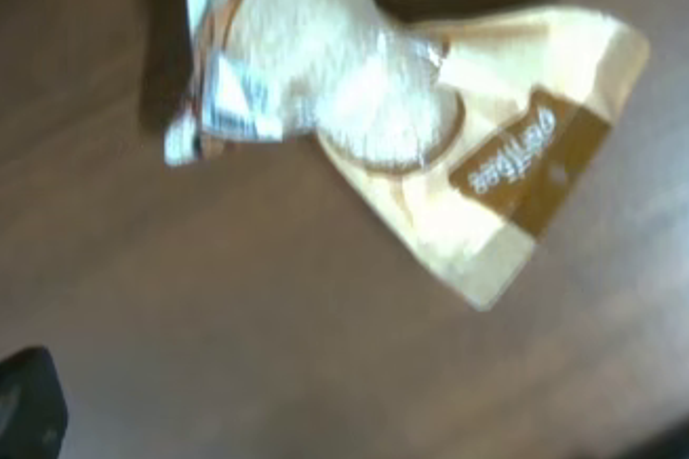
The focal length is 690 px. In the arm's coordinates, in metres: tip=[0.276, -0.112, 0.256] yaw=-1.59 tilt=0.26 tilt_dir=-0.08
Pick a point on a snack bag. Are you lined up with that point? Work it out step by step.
Snack bag: pixel (460, 112)
Where the gripper would land: (418, 126)
Gap right in the picture: about 0.019 m
Gap up in the picture: about 0.006 m
Picture right, in the arm's axes = (cos(yaw), sin(yaw)) = (cos(-1.59), sin(-1.59)) = (-0.019, -1.000)
Picture up, in the arm's axes = (-sin(yaw), cos(yaw)) = (1.000, -0.019)
Move = gap right * picture right + gap up * picture up = 0.019 * (-0.019, -1.000) + 0.006 * (1.000, -0.019) = (0.006, -0.019) m
New position = tip + move = (0.276, -0.112) + (0.006, -0.019) = (0.282, -0.131) m
Length of the move = sqrt(0.006^2 + (-0.019)^2) = 0.01992 m
Lined up (within 0.02 m)? 0.01992 < 0.02, so yes
